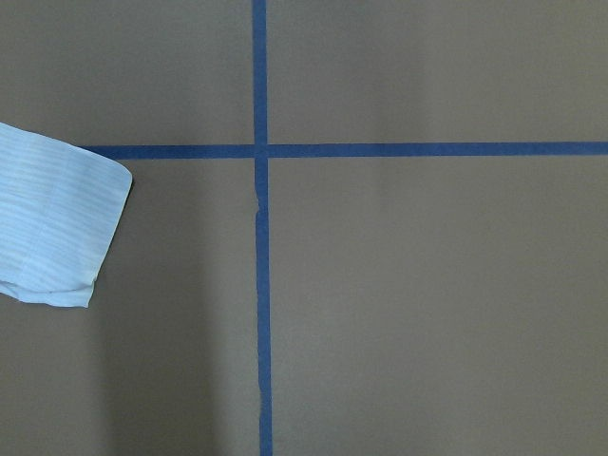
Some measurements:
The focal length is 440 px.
Quick sanity check: pixel (440, 312) more than 60cm out from the camera? Yes or no?
Answer:
no
How far from the camera would you say pixel (129, 357) is in centimetres?
Answer:
about 33.4cm
what depth is pixel (459, 408) at
In centimetres, please.
Answer:
about 34.8cm
Find the depth of pixel (522, 197). In centimetres, please.
Answer:
about 33.7cm
For this image, is pixel (366, 84) less than 10cm away from the camera? Yes or no?
Answer:
no
